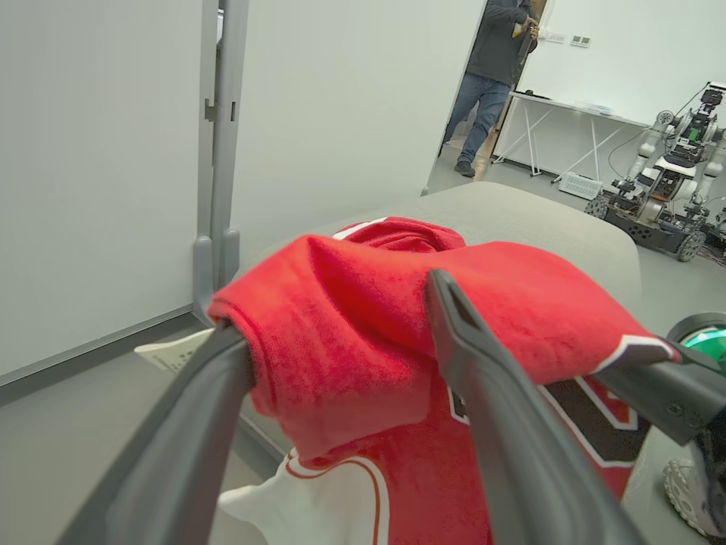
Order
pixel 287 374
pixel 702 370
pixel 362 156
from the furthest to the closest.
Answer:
pixel 362 156 > pixel 702 370 > pixel 287 374

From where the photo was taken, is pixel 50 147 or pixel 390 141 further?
pixel 390 141

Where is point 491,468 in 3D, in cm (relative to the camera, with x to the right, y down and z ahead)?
(2.4, 3.7, 6.8)

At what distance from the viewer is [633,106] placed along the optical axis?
10.677 feet

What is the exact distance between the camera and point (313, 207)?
1.03 m

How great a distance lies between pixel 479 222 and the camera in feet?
2.70

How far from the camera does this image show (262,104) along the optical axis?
2.485 feet

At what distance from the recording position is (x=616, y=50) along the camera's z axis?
128.64 inches

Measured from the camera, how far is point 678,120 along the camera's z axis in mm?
2281

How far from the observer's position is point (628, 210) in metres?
2.38

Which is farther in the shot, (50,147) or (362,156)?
(362,156)

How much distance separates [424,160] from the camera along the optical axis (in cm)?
139.2

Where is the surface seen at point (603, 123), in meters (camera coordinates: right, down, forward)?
(2.164, -1.344, 3.390)

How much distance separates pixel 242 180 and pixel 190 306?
0.32m

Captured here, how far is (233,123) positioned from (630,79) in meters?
3.84

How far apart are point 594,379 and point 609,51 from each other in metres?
4.27

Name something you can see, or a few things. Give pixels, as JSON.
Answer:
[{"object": "person", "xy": [493, 45]}, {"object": "white label", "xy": [171, 353]}]

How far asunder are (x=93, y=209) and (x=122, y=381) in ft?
1.13
